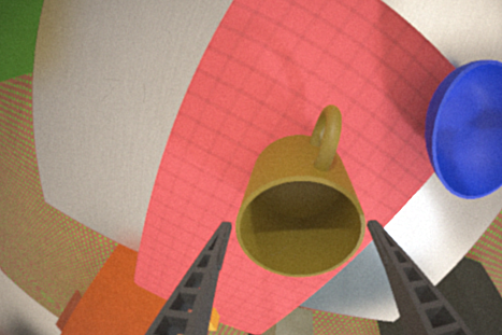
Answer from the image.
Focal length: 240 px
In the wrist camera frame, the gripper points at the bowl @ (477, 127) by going up.
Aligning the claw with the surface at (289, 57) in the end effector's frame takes 1 cm left and 9 cm up.
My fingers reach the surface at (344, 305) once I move 8 cm right, 22 cm down and 8 cm forward.
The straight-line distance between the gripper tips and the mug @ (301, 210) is 9 cm.
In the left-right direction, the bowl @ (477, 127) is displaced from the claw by 18 cm right.
